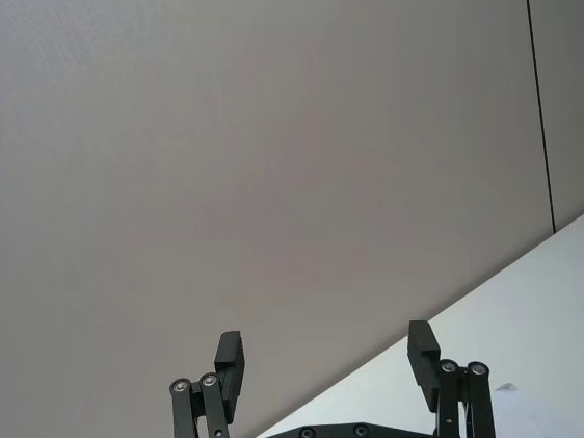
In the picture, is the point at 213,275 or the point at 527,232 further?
the point at 527,232

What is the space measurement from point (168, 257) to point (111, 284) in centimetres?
4.3

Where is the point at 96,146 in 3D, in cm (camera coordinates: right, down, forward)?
(-12.8, -4.8, 26.8)

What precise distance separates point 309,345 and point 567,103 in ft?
1.411

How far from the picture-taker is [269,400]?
391mm

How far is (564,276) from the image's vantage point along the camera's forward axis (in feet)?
1.357

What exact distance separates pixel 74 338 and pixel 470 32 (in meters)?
0.442

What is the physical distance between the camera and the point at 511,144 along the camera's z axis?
0.478 meters

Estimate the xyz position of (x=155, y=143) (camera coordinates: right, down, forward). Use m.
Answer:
(-0.095, -0.053, 0.285)

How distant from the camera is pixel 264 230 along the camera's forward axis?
344 millimetres

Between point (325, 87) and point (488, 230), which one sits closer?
point (325, 87)

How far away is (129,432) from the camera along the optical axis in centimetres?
33.2

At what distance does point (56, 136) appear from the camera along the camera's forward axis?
0.840 ft

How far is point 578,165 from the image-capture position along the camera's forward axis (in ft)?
1.741

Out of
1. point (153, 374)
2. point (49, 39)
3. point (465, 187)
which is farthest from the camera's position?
point (465, 187)

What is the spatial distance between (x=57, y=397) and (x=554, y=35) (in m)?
0.598

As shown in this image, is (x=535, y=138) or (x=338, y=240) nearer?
(x=338, y=240)

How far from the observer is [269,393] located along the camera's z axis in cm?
39.0

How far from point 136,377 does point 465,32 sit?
431 millimetres

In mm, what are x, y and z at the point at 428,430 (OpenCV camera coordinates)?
(102, 157, 304)

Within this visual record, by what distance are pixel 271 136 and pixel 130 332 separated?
0.605ft

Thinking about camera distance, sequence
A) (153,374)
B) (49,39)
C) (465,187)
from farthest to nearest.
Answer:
(465,187) > (153,374) > (49,39)

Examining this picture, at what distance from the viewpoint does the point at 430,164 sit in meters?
0.418
